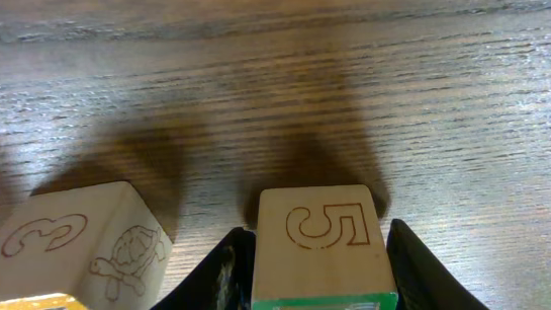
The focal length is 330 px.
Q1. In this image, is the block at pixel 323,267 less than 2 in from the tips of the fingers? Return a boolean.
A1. True

